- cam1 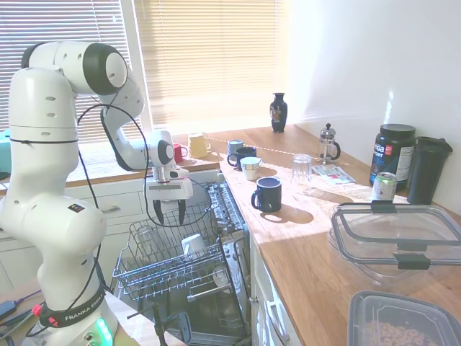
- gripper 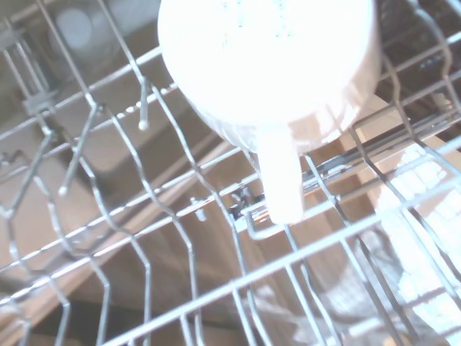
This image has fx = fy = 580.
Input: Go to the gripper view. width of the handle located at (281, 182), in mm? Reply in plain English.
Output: That'd be about 18 mm.
